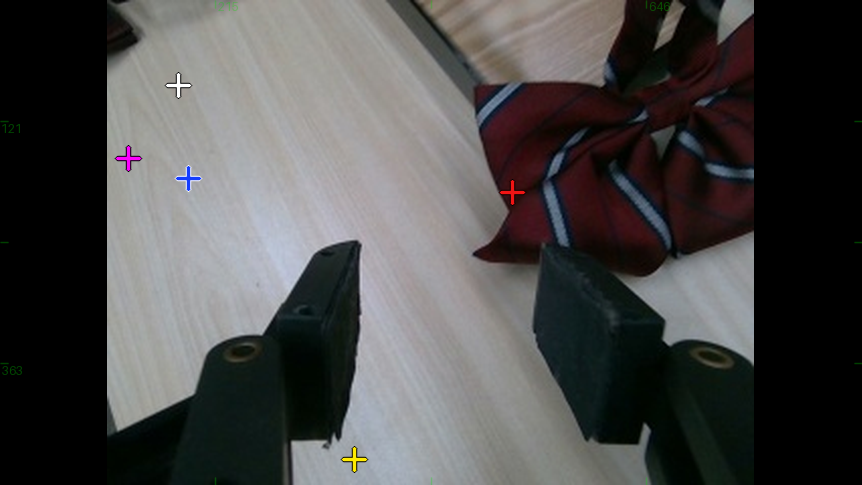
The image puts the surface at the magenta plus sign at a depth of 241 mm.
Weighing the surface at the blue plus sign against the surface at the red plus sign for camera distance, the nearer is the surface at the red plus sign.
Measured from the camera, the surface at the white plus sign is 248 mm away.
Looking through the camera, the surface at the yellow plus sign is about 183 mm away.
